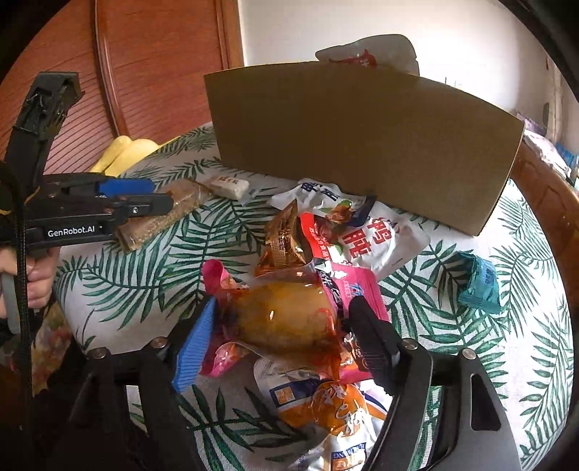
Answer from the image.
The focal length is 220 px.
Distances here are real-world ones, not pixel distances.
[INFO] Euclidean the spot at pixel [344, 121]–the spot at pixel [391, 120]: 1.5 in
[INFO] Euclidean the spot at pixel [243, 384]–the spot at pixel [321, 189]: 6.2 in
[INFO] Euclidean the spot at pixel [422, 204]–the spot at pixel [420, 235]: 1.9 in
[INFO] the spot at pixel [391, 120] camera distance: 5.4 in
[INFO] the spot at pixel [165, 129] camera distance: 31.4 in
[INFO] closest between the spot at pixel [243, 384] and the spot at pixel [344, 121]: the spot at pixel [243, 384]
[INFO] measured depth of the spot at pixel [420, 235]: 5.5 in
